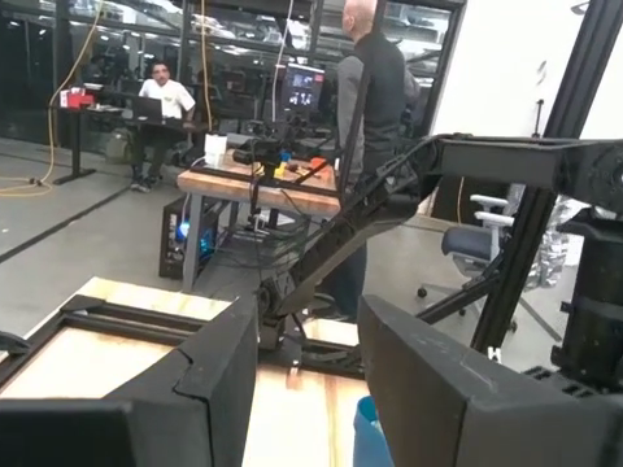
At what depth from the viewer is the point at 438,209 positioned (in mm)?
5041

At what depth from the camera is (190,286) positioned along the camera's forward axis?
7.310ft

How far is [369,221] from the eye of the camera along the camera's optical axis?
0.531 metres

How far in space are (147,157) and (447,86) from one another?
3341mm

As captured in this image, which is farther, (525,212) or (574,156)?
(525,212)

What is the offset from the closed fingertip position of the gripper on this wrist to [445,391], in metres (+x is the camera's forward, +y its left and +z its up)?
(-0.044, -0.020, -0.004)

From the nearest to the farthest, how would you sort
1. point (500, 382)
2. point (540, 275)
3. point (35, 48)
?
point (500, 382)
point (540, 275)
point (35, 48)

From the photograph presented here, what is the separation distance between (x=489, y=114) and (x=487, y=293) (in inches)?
176.77

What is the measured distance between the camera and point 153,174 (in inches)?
180.05

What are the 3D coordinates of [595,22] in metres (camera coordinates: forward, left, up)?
(0.582, -0.368, 0.276)

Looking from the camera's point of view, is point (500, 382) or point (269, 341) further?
point (269, 341)

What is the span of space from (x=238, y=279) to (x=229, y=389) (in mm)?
2582

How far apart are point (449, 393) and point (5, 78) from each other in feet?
19.448

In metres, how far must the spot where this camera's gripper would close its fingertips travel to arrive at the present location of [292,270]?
0.565

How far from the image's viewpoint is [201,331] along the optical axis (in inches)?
3.16

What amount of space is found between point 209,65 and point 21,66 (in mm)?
2181

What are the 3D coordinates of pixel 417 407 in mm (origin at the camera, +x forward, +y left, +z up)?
(75, -18, -31)

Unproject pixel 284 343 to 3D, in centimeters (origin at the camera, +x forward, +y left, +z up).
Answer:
(75.5, 5.0, -19.8)

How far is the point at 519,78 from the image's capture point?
4495mm

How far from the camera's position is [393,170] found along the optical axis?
0.497 m

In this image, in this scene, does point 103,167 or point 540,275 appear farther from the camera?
point 103,167

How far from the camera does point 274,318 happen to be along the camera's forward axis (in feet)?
2.370

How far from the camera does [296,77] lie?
3.298 meters

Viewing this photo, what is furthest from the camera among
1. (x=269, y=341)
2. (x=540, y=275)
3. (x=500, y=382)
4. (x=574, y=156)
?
(x=540, y=275)

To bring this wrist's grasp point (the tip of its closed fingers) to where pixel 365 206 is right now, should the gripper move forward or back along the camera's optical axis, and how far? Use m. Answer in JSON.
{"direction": "forward", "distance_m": 0.421}

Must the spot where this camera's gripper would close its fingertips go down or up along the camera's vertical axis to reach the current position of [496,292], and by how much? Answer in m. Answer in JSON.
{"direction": "down", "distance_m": 0.074}

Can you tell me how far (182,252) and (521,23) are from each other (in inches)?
156.86
